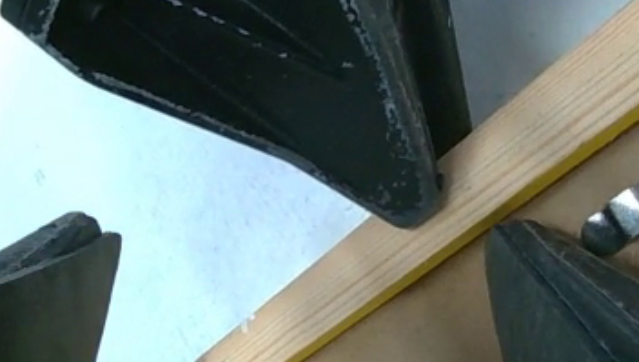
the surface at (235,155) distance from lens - 23 centimetres.
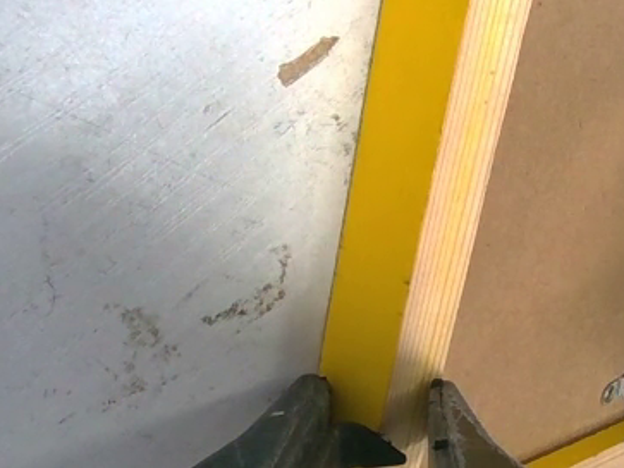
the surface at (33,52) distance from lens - 10 centimetres.
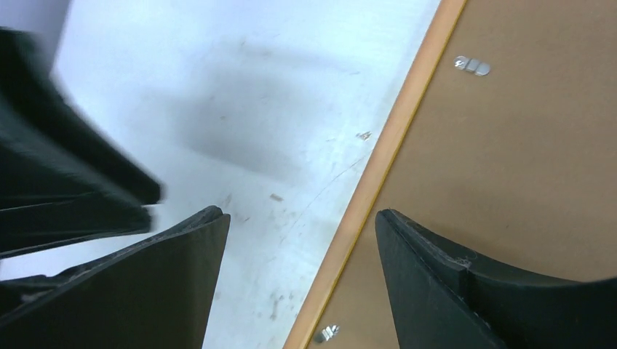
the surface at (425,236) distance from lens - 10 centimetres.
